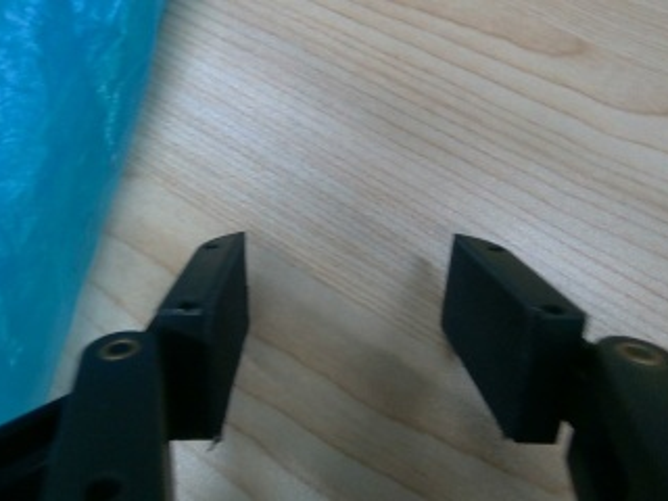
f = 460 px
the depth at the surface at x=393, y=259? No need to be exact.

About 11 centimeters.

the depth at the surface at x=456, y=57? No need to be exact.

About 13 centimeters.

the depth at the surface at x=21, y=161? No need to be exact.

About 10 centimeters.

